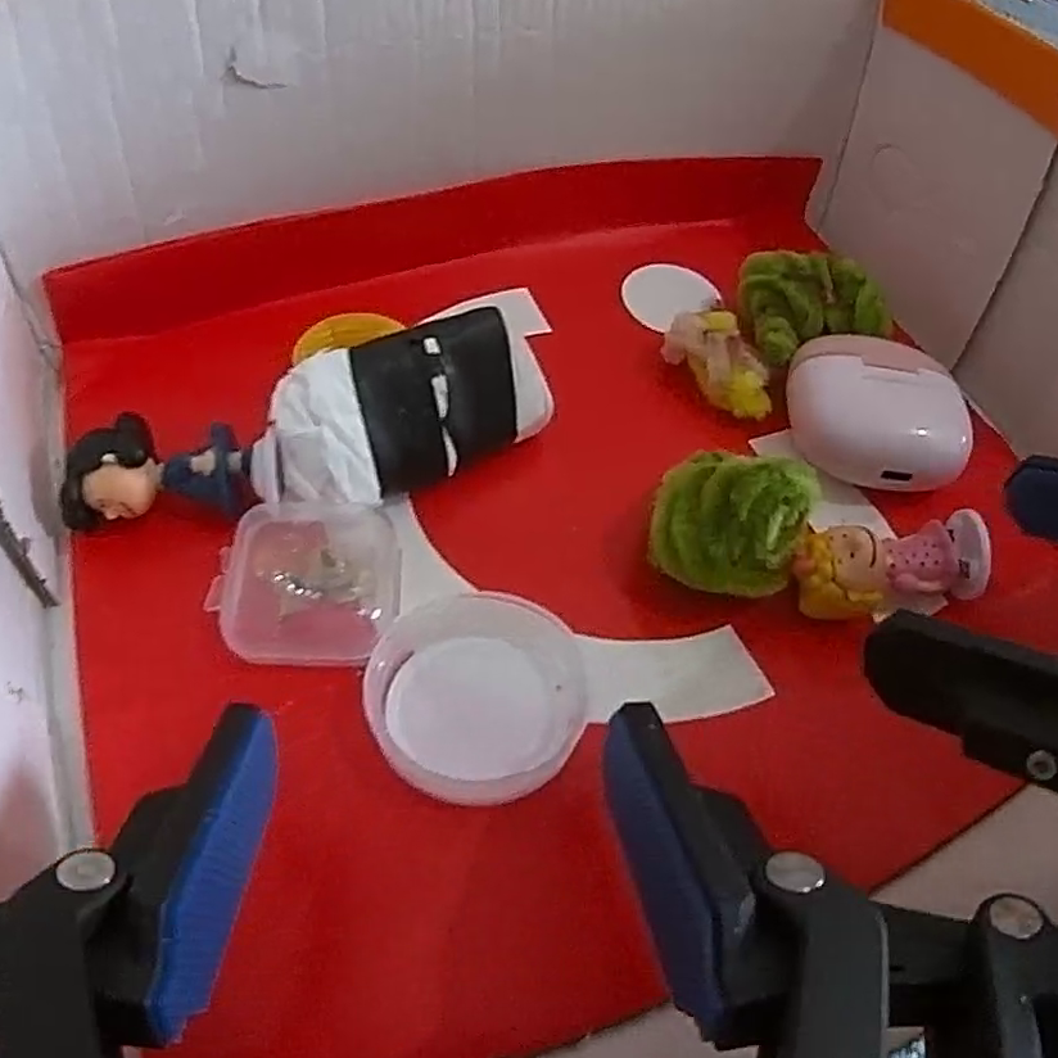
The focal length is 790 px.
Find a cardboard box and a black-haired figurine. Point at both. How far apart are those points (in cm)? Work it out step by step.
Cardboard box: at (212, 85), depth ≈ 16.8 cm
Black-haired figurine: at (375, 421), depth ≈ 16.2 cm
Offset across the image ≈ 9.7 cm
Depth offset = 16.8 - 16.2 = 0.6 cm
Straight-line distance = √(offset across the image² + depth offset²) = √(9.7² + 0.6²) = 9.7 cm
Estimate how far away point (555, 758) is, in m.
0.137
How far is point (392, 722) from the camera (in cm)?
14.3
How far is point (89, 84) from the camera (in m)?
0.154
